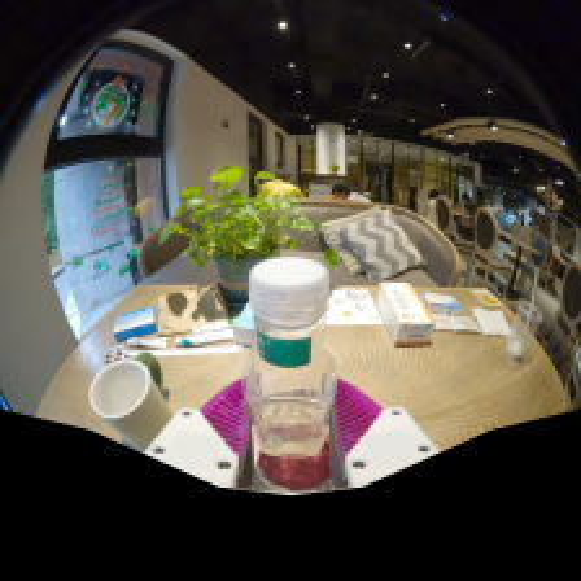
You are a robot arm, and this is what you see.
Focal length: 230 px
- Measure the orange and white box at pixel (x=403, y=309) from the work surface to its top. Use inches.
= 2.0
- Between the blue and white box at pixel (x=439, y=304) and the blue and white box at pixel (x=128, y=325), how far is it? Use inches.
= 26.8
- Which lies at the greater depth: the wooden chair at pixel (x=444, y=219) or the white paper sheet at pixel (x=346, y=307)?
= wooden chair
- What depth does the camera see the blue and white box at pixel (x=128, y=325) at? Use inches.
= 14.6
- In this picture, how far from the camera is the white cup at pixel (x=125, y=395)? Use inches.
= 7.7
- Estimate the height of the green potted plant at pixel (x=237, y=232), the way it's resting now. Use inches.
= 10.8
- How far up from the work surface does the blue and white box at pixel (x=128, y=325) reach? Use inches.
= 1.2
